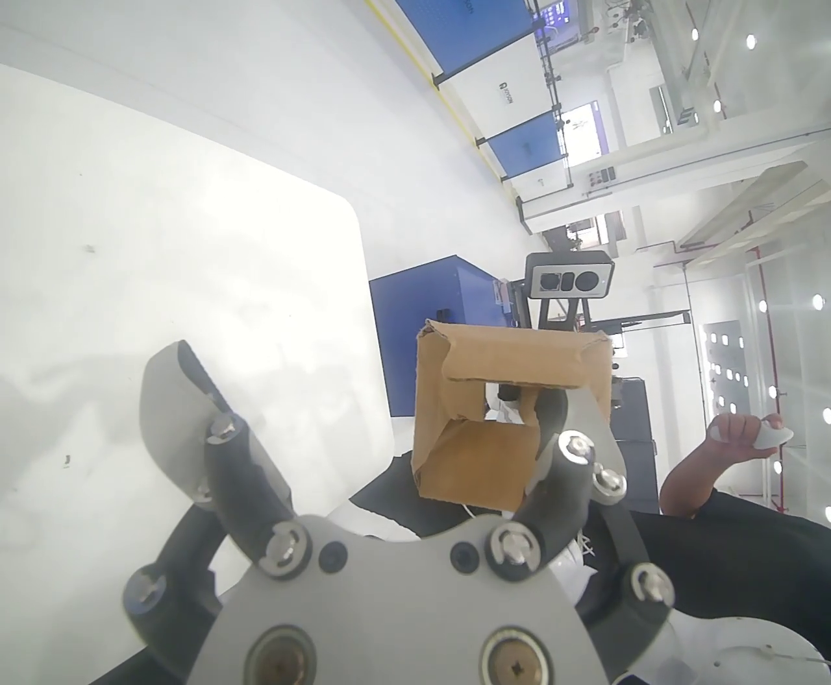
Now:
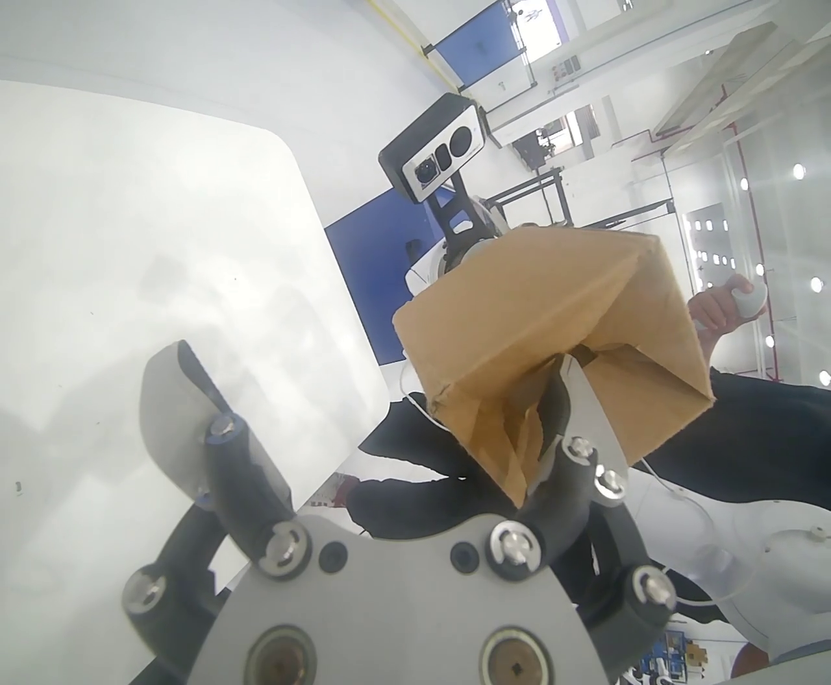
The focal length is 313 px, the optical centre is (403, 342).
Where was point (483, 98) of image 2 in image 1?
[521, 189]
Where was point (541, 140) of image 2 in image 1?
[570, 234]
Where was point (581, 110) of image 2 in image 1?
[611, 214]
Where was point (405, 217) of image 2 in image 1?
[440, 287]
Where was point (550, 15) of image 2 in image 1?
[594, 128]
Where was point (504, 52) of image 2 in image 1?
[548, 155]
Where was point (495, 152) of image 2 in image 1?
[526, 238]
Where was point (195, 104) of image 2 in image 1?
[273, 152]
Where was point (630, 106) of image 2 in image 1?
[657, 218]
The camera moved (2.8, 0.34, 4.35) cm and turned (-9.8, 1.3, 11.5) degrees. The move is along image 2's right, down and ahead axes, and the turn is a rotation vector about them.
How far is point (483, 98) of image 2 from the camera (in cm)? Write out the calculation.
In image 1: (521, 189)
Lens distortion: too large to triangulate
Depth by eye ≈ 487.1 cm
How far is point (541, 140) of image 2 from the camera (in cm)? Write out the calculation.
In image 1: (570, 234)
Lens distortion: small
Without the rotation = (570, 234) rotated by (9.8, -1.3, -11.5) degrees = (543, 138)
Disparity in x = 543 - 541 = 2 px, too small to triangulate
Depth by eye ≈ 570.7 cm
